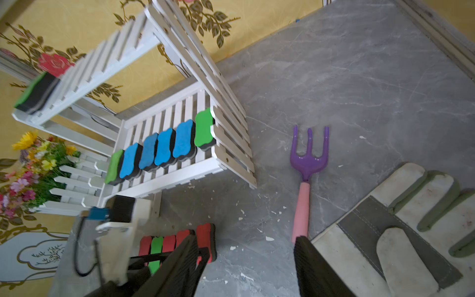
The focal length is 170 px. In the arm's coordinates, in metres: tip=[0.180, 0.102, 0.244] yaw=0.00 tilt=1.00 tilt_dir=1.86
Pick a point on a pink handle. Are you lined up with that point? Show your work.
Pink handle: pixel (300, 220)
Spot straight below the gripper: (298, 243)
Gap right in the image ≈ 0.011 m
Gap up in the image ≈ 0.034 m
Image right, in the arm's axes = (cos(yaw), sin(yaw)) = (cos(0.00), sin(0.00)) = (1.000, 0.000)
Image up, in the arm's axes = (-sin(yaw), cos(yaw)) = (0.000, 1.000)
Move = gap right * image right + gap up * image up = 0.011 * (1.000, 0.000) + 0.034 * (0.000, 1.000) = (0.011, 0.034) m
New position = tip + move = (0.180, 0.102) + (0.011, 0.034) = (0.191, 0.136) m
Length of the move = sqrt(0.011^2 + 0.034^2) = 0.036 m
Lined up (within 0.02 m)? 0.036 >= 0.02, so no
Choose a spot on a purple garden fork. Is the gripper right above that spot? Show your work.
Purple garden fork: pixel (309, 165)
Spot straight below the gripper: (298, 243)
Gap right in the image ≈ 0.039 m
Gap up in the image ≈ 0.129 m
Image right, in the arm's axes = (cos(yaw), sin(yaw)) = (cos(0.00), sin(0.00)) = (1.000, 0.000)
Image up, in the arm's axes = (-sin(yaw), cos(yaw)) = (0.000, 1.000)
Move = gap right * image right + gap up * image up = 0.039 * (1.000, 0.000) + 0.129 * (0.000, 1.000) = (0.039, 0.129) m
New position = tip + move = (0.180, 0.102) + (0.039, 0.129) = (0.219, 0.231) m
Length of the move = sqrt(0.039^2 + 0.129^2) = 0.135 m
Lined up (within 0.02 m)? 0.135 >= 0.02, so no
